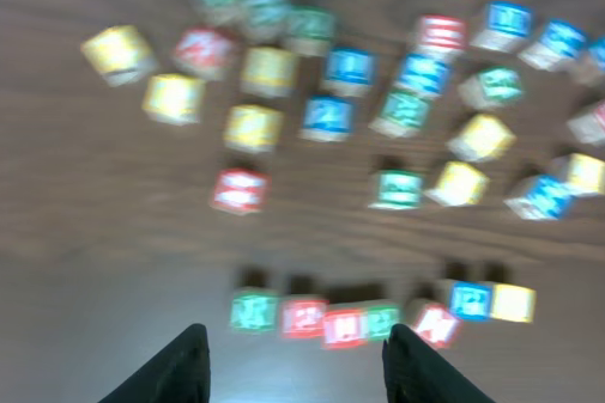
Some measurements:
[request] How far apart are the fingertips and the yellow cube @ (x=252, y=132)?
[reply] 0.25m
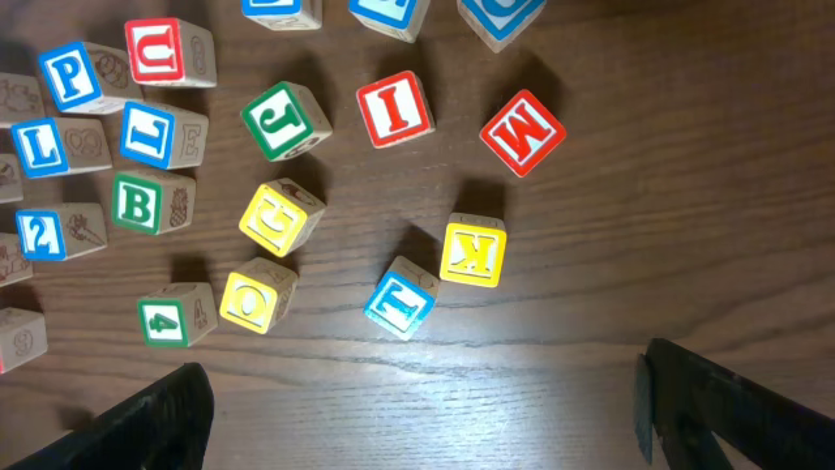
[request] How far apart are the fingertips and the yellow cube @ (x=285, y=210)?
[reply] 0.15m
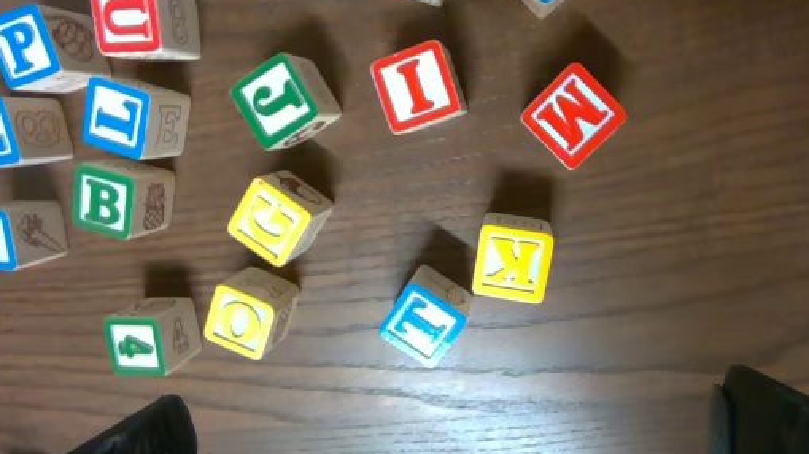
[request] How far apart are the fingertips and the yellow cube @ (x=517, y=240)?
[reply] 0.13m
